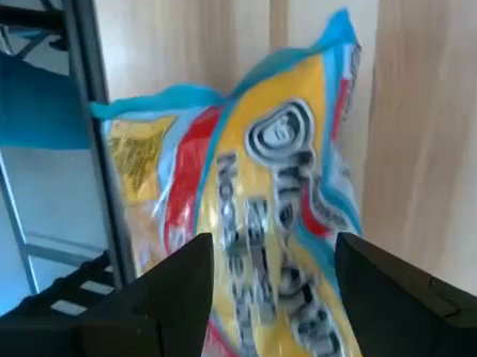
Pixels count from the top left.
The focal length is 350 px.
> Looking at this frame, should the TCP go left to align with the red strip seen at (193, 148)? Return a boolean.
true
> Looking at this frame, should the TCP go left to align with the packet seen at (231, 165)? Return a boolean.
true
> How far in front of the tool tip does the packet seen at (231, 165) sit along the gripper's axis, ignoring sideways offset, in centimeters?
1.2 cm forward.
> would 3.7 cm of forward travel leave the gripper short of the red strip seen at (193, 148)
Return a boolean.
false
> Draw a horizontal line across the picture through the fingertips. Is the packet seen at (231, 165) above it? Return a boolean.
True.
